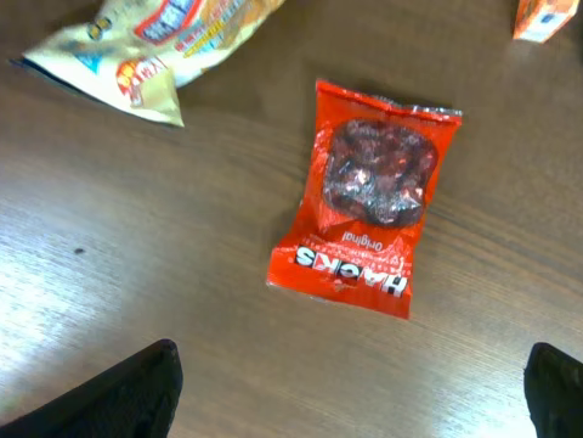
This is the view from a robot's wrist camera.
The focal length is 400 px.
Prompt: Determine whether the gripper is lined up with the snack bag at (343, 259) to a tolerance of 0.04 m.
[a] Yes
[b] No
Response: b

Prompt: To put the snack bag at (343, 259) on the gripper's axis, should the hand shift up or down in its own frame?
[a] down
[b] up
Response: a

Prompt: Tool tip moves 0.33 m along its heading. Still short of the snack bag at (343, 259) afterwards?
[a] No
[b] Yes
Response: a

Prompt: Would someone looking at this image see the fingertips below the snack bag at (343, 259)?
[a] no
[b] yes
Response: b

